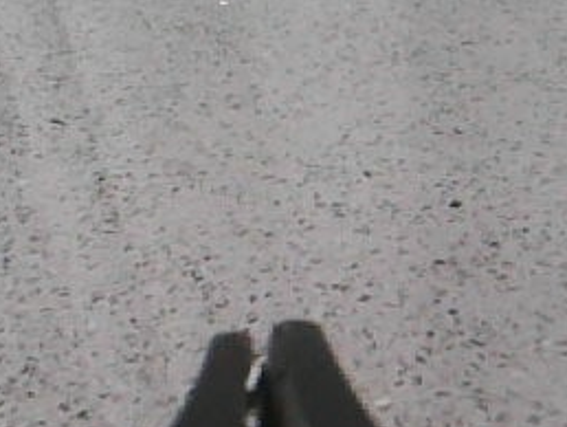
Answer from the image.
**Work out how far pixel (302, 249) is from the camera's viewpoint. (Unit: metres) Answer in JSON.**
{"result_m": 0.266}

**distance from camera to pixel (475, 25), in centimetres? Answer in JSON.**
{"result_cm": 36.7}

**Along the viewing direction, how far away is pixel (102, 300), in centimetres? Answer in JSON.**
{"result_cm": 25.5}

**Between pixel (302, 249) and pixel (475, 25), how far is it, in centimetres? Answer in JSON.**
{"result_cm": 13.8}

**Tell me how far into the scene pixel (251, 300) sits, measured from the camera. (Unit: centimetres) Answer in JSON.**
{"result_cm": 25.1}

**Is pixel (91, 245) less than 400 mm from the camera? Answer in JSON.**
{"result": true}

